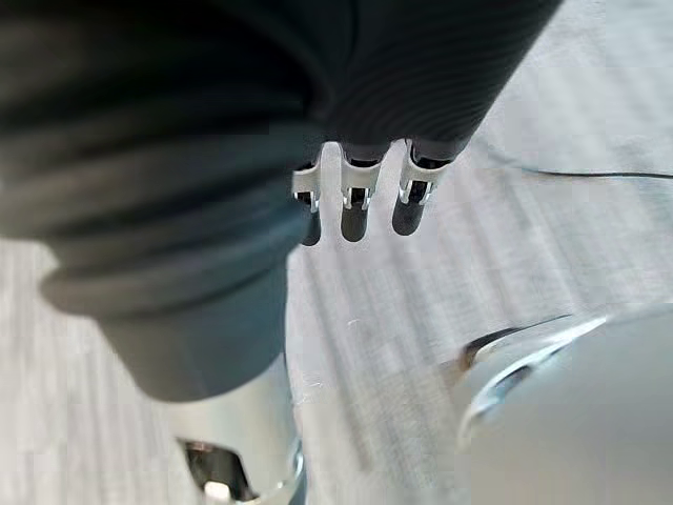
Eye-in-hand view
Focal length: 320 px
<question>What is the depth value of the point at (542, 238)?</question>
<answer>54.1 centimetres</answer>
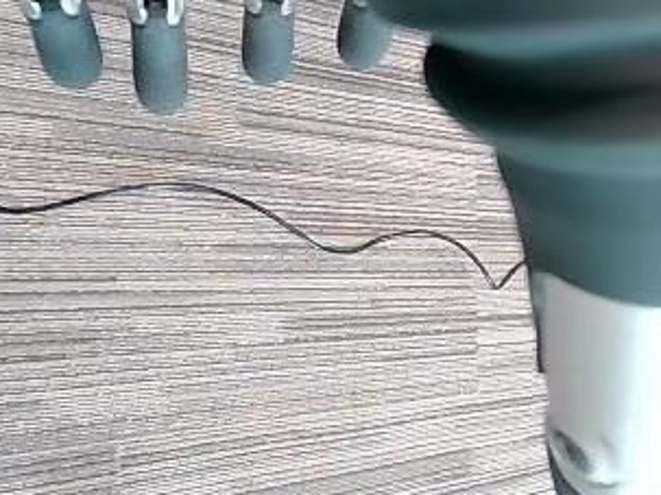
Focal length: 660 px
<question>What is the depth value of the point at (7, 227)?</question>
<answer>56.9 centimetres</answer>
